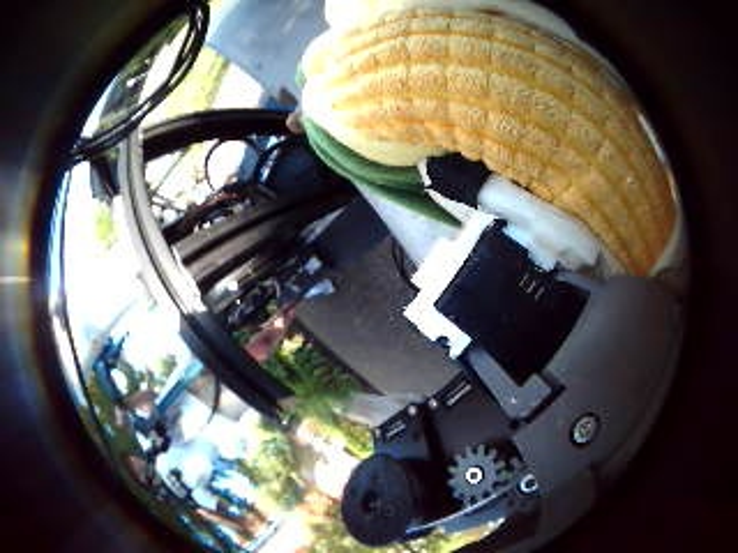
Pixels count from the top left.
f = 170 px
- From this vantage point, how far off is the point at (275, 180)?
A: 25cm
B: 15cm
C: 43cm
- C: 43cm
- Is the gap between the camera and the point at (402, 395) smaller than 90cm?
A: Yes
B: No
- B: No
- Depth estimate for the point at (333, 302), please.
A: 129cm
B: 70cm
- A: 129cm
